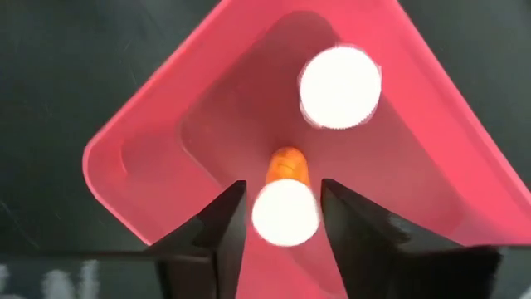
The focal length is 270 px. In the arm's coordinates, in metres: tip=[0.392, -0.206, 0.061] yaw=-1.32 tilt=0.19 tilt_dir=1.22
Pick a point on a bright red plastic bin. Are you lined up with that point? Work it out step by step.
Bright red plastic bin: pixel (207, 158)
Going straight down, the gripper lands at: (290, 193)
Gap right in the image ~ -0.056 m
Gap up in the image ~ -0.004 m
Image right, in the arm's axes = (cos(yaw), sin(yaw)) = (cos(-1.32), sin(-1.32)) = (0.248, -0.969)
Image up, in the arm's axes = (-sin(yaw), cos(yaw)) = (0.969, 0.248)
Move = gap right * image right + gap up * image up = -0.056 * (0.248, -0.969) + (-0.004) * (0.969, 0.248) = (-0.018, 0.053) m
Target = tip + move = (0.392, -0.206) + (-0.018, 0.053) = (0.374, -0.153) m
Length of the move = sqrt((-0.018)**2 + 0.053**2) = 0.056 m
Lined up (within 0.02 m)? 0.056 >= 0.02, so no
